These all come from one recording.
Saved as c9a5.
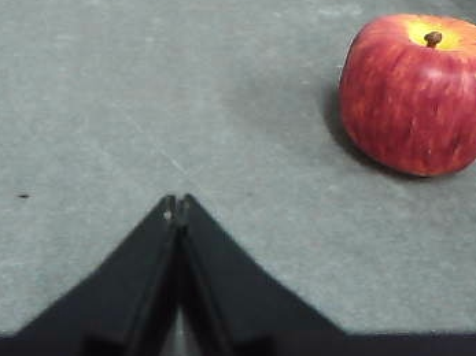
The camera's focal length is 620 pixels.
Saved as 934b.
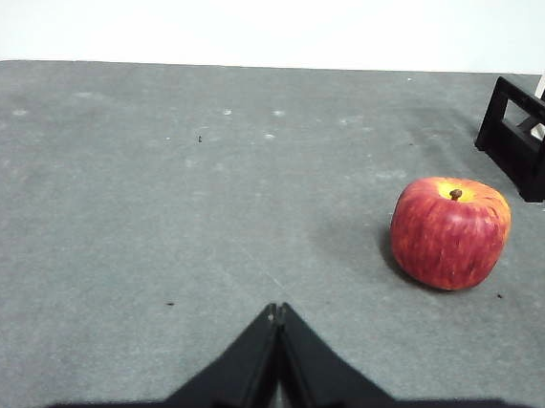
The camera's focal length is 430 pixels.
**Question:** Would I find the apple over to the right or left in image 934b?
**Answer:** right

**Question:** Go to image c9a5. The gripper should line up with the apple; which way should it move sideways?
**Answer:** right

